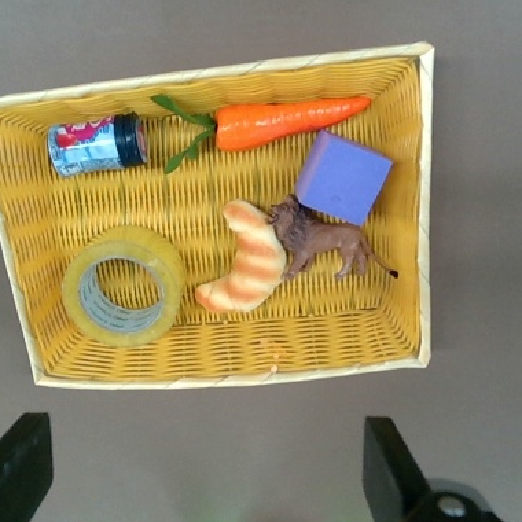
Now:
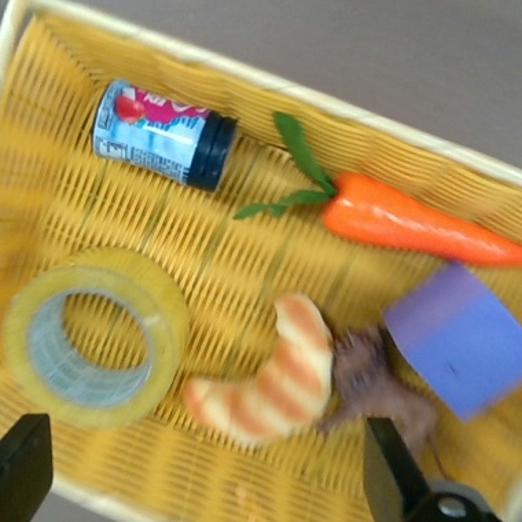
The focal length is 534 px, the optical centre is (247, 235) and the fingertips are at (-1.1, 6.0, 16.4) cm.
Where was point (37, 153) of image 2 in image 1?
[31, 194]
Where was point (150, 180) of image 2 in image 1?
[106, 176]
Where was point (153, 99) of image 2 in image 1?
[77, 127]
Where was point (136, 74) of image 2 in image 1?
[61, 116]
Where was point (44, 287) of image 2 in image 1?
[75, 271]
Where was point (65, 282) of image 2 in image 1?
[85, 261]
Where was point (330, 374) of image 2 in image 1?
[277, 240]
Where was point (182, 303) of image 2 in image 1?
[168, 242]
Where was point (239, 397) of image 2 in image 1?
[229, 283]
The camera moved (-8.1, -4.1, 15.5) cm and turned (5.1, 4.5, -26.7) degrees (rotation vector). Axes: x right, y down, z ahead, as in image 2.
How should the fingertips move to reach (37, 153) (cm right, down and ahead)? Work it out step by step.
Same point in image 1: (31, 194)
Lens distortion: small, but the shift is too small to rely on once the turn is undone
Depth by eye ≈ 34.2 cm
Right of the camera ≈ -13.6 cm
Down from the camera ≈ -5.3 cm
Offset = (right, down, depth) - fingertips = (-13.6, -5.3, 34.2) - (-1.1, 6.0, 16.4) = (-12.5, -11.3, 17.8) cm
Would closing now pinch that exact spot? no
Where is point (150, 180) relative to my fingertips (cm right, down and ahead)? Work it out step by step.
Same point in image 1: (106, 176)
Lens distortion: small
With the camera's turn undone = (106, 176) rotated by (-5.1, -4.5, 26.7) degrees = (95, 154)
Shift in x = 95 - 150 = -55 px
Pixels from centre = 95 - 247 = -152 px
Depth = (focal length × move right - pixels from centre × move ahead) / shift = (534 × (-8.1) - (-152) × 15.5) / (-55) = (-4325.4 - (-2356)) / (-55) = -1969.4 / (-55) = 35.8 cm
Right of the camera = (x - centre x) × depth / focal length = (150 - 247) × 35.8 / 534 = -6.5 cm
Down from the camera = (y - centre y) × depth / focal length = (180 - 235) × 35.8 / 534 = -3.7 cm
Offset = (right, down, depth) - fingertips = (-6.5, -3.7, 35.8) - (-1.1, 6.0, 16.4) = (-5.4, -9.7, 19.4) cm
Would closing now pinch that exact spot? no
